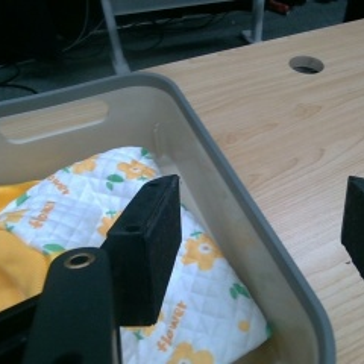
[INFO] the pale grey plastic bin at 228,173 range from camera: 202 millimetres
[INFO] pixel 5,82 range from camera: 1679 millimetres
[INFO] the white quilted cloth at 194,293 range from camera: 212 millimetres
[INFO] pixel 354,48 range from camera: 467 millimetres
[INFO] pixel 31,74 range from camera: 1712 millimetres
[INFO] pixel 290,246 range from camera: 263 millimetres
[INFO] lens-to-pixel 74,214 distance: 243 millimetres
